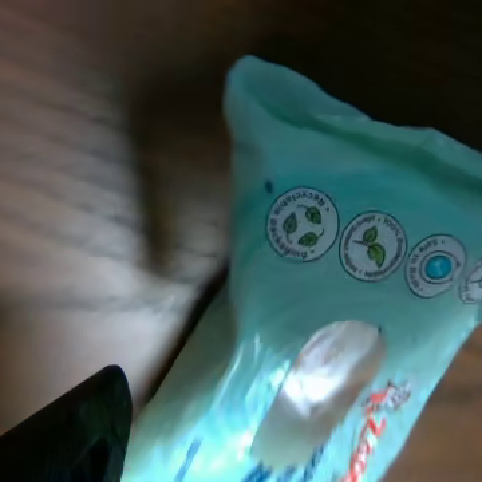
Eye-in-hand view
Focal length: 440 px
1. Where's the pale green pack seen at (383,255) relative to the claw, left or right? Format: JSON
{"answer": "right"}
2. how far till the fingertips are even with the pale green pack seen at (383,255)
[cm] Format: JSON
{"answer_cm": 0.9}
